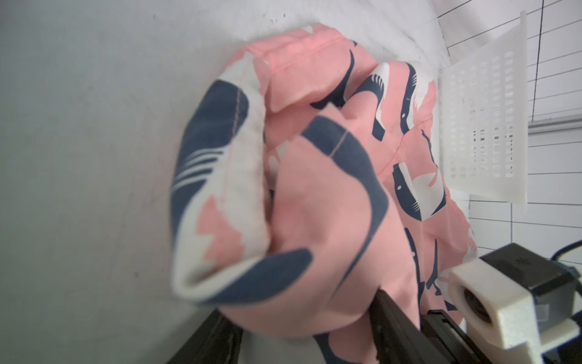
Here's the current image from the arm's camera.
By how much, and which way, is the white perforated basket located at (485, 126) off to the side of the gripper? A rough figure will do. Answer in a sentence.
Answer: To be in line with the white perforated basket located at (485, 126), the fingertips should slide 30 cm to the right.
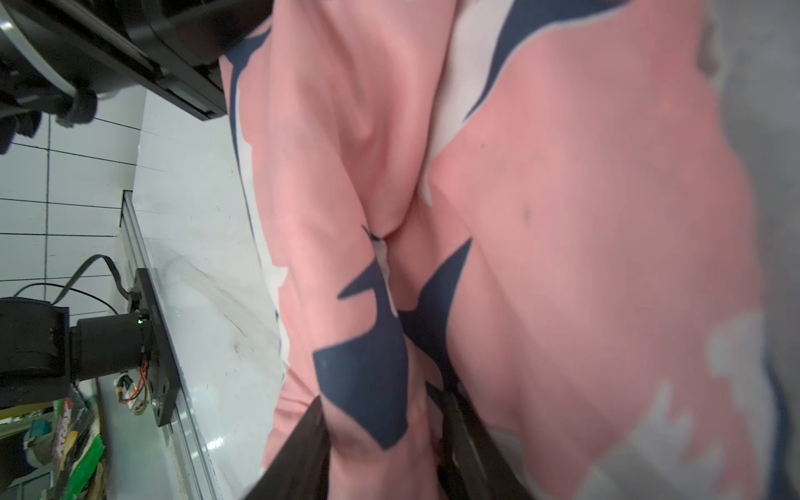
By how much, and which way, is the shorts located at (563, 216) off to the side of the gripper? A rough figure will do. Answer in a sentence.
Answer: To be in line with the shorts located at (563, 216), the fingertips should slide 4 cm to the right.
